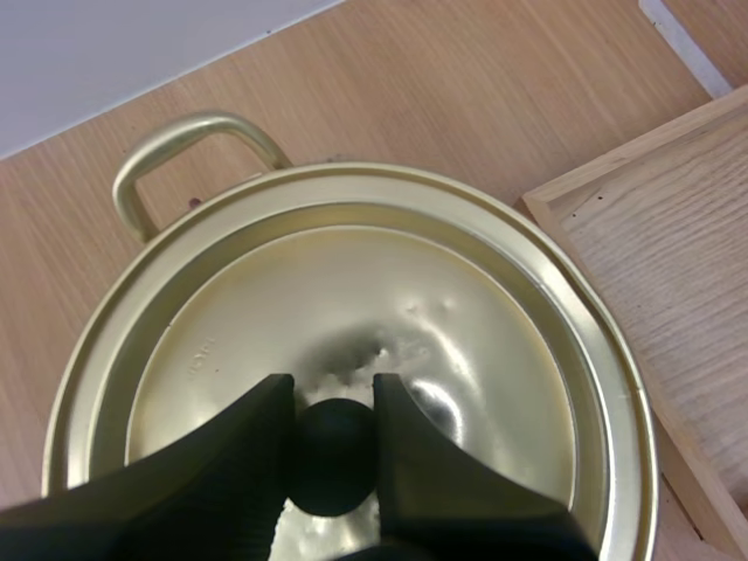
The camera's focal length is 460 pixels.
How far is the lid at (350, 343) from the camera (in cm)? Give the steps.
Real span: about 16.0 cm
Edge pixels: (95, 313), (639, 379)
Span in pixels = sqrt((639 - 95)^2 + (379 - 313)^2) = 548 px
Distance from the camera = focal length * real span / span in pixels = 460 * 16.0 / 548 = 13.4 cm
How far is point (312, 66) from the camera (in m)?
0.24
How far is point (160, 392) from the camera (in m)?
0.14
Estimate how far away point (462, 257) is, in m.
0.14
